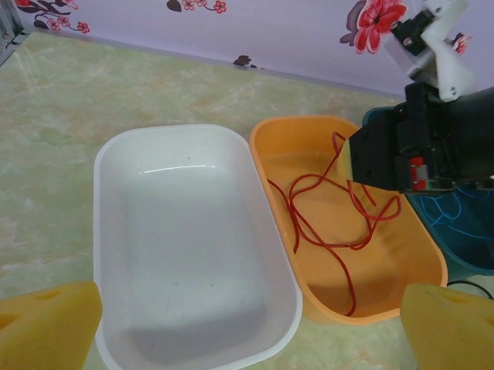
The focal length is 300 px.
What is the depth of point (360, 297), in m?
0.327
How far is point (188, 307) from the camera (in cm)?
29.3
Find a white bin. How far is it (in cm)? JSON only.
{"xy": [194, 247], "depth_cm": 32.8}
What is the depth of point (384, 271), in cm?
34.9
